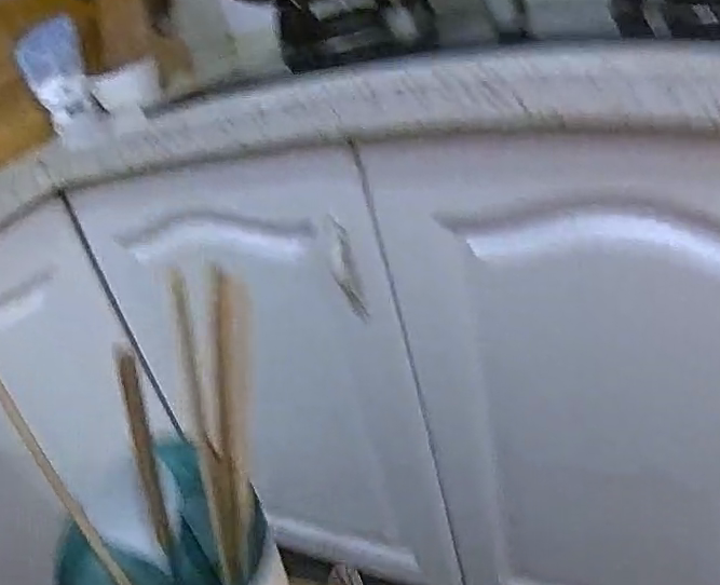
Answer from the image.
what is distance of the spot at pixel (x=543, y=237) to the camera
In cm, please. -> The depth is 53 centimeters.
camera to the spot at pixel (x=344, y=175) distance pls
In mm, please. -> Depth: 596 millimeters.
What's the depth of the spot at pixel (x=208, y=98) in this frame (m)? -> 0.66 meters from the camera.
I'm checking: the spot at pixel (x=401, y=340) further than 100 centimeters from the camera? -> No.
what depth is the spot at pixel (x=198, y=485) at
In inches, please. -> It's 14 inches away.
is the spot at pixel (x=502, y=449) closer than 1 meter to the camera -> Yes.
